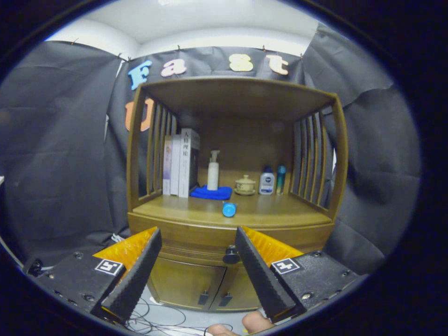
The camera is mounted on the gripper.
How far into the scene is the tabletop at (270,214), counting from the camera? Around 0.380 meters.
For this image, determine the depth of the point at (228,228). Around 0.309 meters.
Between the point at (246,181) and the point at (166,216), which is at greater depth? The point at (246,181).
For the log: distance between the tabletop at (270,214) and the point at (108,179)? Around 1.137 meters.
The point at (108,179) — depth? Around 0.900 meters.
